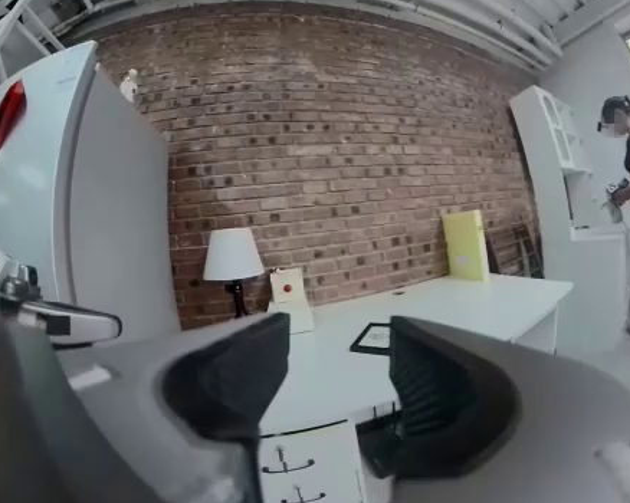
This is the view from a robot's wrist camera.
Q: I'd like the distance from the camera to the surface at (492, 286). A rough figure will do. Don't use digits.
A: seventy-three centimetres
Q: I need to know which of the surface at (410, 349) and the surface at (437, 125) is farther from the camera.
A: the surface at (437, 125)
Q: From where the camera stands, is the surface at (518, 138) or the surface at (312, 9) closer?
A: the surface at (312, 9)
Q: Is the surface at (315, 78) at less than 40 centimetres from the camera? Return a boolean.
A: false
